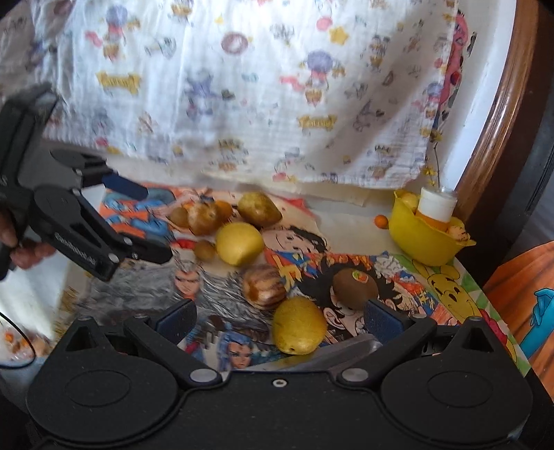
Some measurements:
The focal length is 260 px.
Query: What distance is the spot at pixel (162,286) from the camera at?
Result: 26.3 cm
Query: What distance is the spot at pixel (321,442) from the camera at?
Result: 3.7 cm
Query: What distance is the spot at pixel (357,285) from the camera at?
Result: 31.3 cm
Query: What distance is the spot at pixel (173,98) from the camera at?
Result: 29.7 cm
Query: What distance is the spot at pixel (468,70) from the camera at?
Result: 41.7 cm
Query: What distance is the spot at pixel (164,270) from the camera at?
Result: 28.2 cm
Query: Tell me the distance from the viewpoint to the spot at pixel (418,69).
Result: 38.3 cm
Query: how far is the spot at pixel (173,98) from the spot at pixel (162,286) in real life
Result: 24.8 cm
